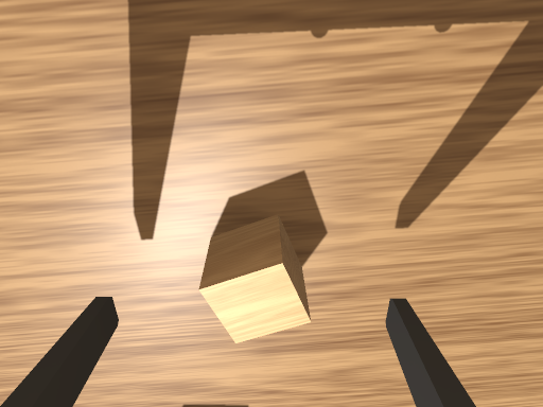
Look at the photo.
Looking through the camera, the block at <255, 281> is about 11.3 cm away.
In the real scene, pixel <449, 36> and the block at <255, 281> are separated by 10.3 cm, point to point.
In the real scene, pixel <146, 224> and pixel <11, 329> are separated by 10.3 cm, point to point.
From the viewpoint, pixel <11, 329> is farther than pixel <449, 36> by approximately 6.1 cm.
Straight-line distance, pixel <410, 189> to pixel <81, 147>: 12.9 cm.
